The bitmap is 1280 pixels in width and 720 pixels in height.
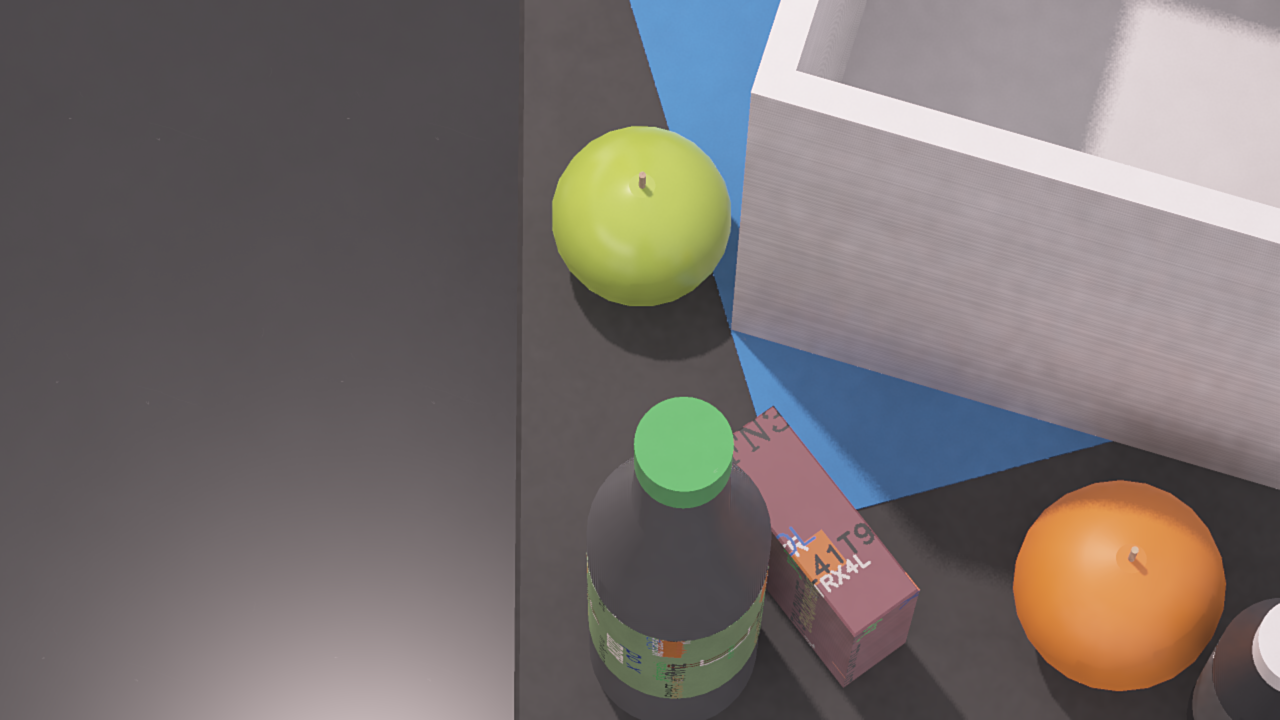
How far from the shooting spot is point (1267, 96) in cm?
145.2

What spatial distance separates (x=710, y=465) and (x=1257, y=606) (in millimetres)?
245

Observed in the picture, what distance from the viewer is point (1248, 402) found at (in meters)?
1.333

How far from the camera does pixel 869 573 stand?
1321mm

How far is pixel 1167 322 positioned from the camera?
128.8 centimetres

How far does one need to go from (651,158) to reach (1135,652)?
0.804 feet

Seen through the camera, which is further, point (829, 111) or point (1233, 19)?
point (1233, 19)

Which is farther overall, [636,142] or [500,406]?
[500,406]

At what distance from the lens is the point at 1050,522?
1.345 metres

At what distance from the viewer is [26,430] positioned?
2230 mm

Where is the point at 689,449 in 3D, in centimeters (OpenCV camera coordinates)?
(1.5, 2.7, 116.6)

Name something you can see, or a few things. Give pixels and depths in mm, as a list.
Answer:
- bottle (677, 568): 1222 mm

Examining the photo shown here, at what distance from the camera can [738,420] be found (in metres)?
1.413

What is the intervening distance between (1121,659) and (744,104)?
0.265 metres

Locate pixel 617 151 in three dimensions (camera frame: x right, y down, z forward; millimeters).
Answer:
(-8, -75, 1385)

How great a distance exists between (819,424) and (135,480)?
884 mm

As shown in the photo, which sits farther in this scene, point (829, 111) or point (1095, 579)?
point (1095, 579)

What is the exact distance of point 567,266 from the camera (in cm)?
140.3
